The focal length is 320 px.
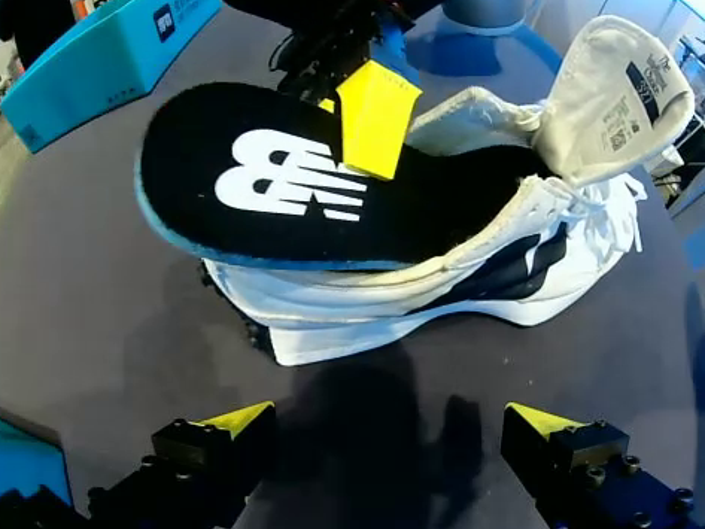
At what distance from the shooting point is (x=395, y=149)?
10.5 cm

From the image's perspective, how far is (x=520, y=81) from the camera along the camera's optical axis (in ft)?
1.039

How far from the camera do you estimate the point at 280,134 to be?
8.9 centimetres

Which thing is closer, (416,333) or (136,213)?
(416,333)

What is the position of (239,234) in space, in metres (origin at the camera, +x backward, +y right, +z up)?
(-0.077, -0.029, 0.008)

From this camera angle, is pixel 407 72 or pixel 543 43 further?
pixel 543 43

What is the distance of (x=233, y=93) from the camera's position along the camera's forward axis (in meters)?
0.081

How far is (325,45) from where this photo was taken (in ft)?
0.450

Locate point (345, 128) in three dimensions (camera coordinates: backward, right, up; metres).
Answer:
(-0.102, -0.004, 0.047)

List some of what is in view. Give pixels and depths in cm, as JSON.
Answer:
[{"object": "insole", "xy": [269, 178], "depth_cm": 8.5}, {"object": "shoe", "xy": [514, 274], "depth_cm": 13.1}]

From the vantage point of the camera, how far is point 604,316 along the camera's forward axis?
18.3 centimetres

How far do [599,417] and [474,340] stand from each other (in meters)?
0.117

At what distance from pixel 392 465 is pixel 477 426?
0.055m

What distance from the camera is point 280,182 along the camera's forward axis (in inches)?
3.43

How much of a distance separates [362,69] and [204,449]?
0.410 feet

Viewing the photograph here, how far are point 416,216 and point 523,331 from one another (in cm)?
12.5

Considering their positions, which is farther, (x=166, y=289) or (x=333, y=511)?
(x=166, y=289)

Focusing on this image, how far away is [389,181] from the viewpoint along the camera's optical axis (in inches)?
4.38
